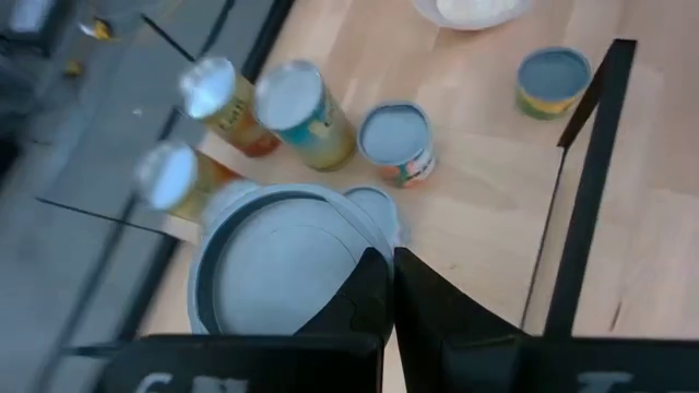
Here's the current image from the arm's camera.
How wide does the silver-topped can @ <394, 137> measure?
Options: 3 centimetres | 13 centimetres | 1 centimetre | 6 centimetres

6 centimetres

What distance is there between the silver-topped can @ <394, 137> and the yellow-sided can @ <180, 176>?
Options: 12 centimetres | 19 centimetres

19 centimetres

